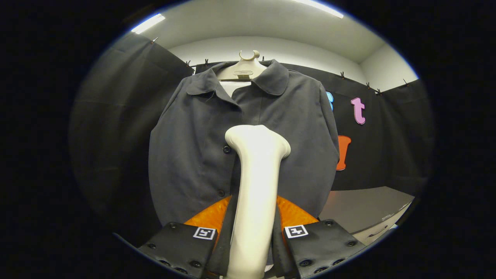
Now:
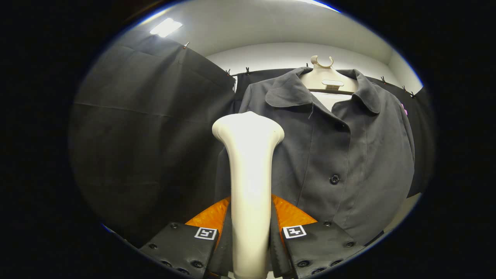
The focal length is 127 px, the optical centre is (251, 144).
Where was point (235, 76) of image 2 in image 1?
[194, 66]
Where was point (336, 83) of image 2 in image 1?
[246, 72]
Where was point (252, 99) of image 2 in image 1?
[181, 89]
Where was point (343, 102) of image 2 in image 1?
[243, 88]
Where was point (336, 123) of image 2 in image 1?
[231, 104]
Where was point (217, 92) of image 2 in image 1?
[173, 82]
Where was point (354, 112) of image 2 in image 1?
[253, 95]
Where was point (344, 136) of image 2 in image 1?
[236, 115]
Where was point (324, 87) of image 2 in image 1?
[236, 77]
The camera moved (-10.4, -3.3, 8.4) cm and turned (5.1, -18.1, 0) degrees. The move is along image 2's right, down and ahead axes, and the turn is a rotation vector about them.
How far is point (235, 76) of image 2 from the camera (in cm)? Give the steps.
Match in image 1: (194, 66)
Lens distortion: too large to triangulate
Depth ≈ 132.2 cm
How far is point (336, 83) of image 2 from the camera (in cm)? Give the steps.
Match in image 1: (246, 72)
Lens distortion: too large to triangulate
Depth ≈ 20.5 cm
